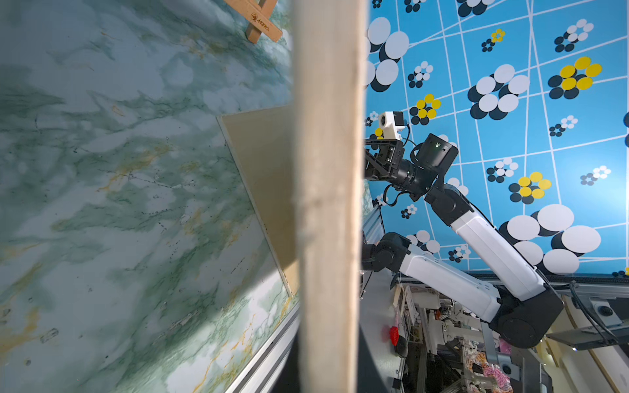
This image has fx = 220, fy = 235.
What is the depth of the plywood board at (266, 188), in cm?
35.3
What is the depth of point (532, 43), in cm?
57.8
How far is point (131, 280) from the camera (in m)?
0.210
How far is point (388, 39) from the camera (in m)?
0.755
